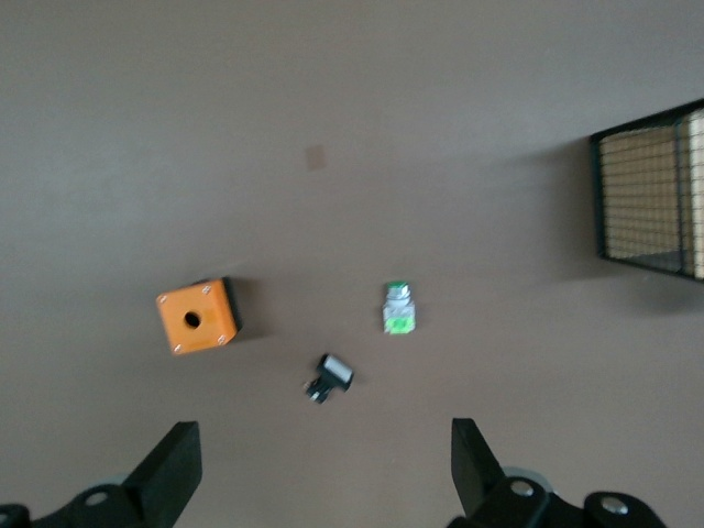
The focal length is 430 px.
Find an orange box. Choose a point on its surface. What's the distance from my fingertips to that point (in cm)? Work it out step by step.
Where the fingertips would meet: at (328, 429), depth ≈ 16.4 cm
Orange box: at (196, 312), depth ≈ 52.4 cm
Ahead = object depth − fingertip depth = 52.4 − 16.4 = 36.0 cm
Right of the fingertips ≈ -18.6 cm
Down from the fingertips ≈ -0.8 cm
Straight-line distance = √(ahead² + right² + down²) = √(36.0² + (-18.6)² + (-0.8)²) = 40.5 cm
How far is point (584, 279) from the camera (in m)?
0.55
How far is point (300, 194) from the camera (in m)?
0.55
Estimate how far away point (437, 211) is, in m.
0.55
